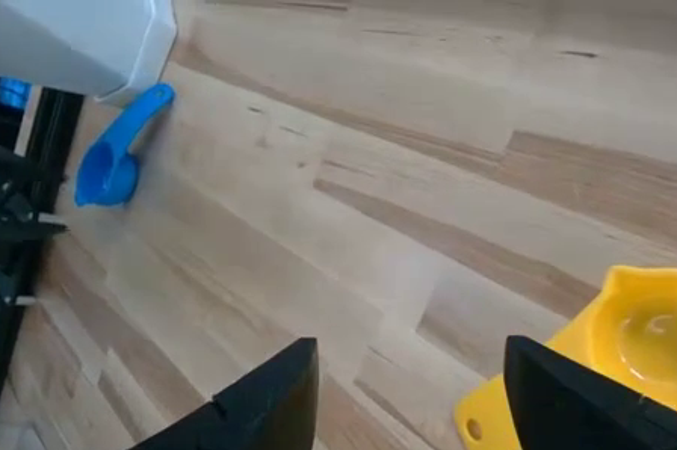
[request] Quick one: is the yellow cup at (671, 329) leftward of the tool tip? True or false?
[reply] False
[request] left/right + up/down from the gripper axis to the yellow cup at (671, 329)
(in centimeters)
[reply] 10.3 right, 2.8 down
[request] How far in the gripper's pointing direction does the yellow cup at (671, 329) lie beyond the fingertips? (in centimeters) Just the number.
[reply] 6.9
